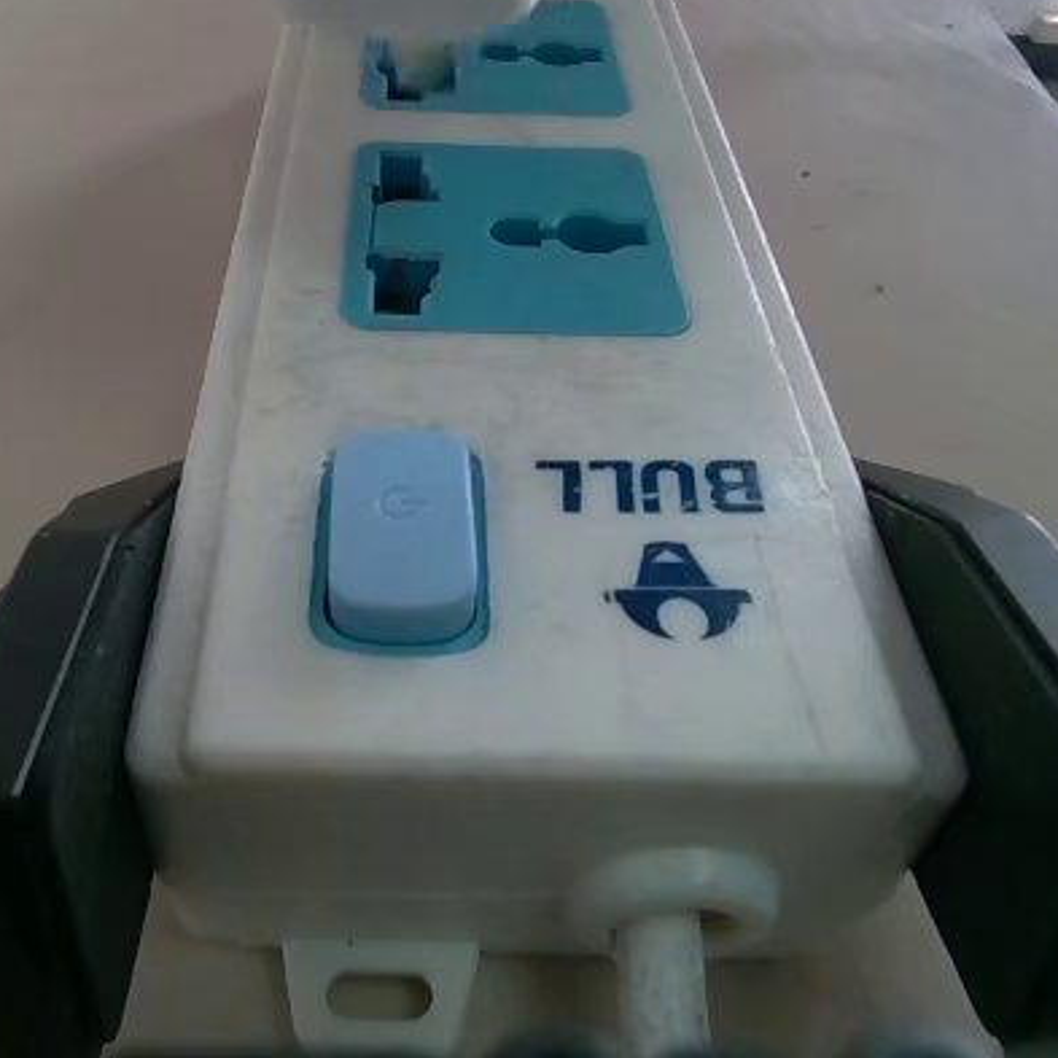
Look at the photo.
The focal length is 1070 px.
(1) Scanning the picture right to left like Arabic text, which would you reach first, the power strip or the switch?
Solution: the power strip
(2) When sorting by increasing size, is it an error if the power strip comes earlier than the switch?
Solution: yes
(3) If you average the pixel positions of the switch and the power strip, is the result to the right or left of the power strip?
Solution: left
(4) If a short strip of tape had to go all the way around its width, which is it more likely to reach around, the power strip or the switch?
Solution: the switch
